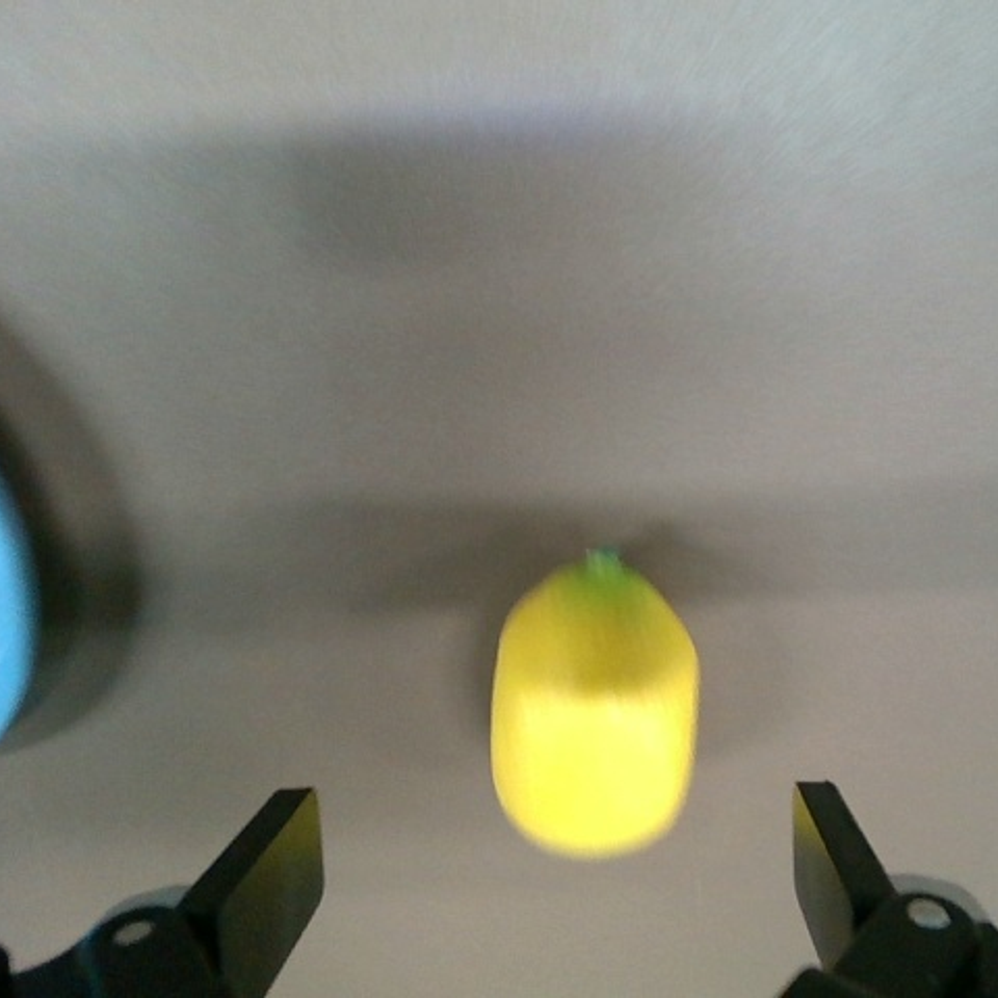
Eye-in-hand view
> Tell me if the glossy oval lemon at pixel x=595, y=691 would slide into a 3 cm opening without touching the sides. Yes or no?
No
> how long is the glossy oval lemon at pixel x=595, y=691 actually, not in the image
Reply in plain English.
It's about 9.1 cm long.
